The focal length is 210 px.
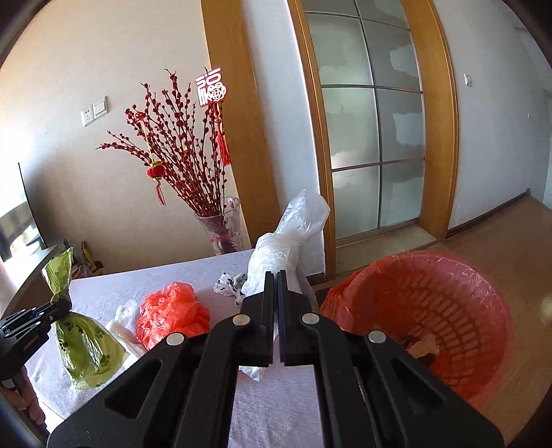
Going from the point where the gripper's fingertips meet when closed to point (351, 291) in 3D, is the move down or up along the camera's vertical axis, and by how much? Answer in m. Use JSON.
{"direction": "down", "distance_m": 0.056}

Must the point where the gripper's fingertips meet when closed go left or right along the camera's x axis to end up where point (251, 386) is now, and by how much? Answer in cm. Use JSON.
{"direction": "left", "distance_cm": 2.7}

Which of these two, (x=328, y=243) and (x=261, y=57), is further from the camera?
(x=328, y=243)

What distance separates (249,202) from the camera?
902mm

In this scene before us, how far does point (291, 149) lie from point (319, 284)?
76.4 centimetres

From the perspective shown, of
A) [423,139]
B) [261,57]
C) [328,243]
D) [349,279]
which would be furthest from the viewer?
[423,139]

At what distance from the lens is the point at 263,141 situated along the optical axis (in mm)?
792

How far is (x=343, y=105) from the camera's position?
1.044m

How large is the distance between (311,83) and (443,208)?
1.227 metres

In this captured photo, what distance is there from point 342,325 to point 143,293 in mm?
362

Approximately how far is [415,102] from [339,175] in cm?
81.0

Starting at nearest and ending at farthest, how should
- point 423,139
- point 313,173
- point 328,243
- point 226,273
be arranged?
point 226,273 → point 313,173 → point 328,243 → point 423,139

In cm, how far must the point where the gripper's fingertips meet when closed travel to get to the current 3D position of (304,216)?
7.4

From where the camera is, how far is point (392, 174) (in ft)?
4.204

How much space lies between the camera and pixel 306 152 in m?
0.860

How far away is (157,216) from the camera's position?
2.918 feet

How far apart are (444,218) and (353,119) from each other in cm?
94.9

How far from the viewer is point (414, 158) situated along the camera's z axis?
123.9 cm

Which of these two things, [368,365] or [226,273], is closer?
[368,365]

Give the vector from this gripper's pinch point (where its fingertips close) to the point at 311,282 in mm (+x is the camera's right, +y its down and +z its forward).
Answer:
(206, 296, 1051)

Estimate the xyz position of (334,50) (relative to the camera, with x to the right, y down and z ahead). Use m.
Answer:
(0.338, -0.989, 0.877)

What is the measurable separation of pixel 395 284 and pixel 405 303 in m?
0.067

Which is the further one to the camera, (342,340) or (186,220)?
(186,220)

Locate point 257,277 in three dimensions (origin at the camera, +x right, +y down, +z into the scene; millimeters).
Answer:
(-12, 37, 144)

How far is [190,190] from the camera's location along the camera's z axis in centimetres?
49.6

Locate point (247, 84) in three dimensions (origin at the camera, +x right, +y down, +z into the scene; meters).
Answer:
(-0.107, -0.531, 0.681)

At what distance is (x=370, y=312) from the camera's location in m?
0.311
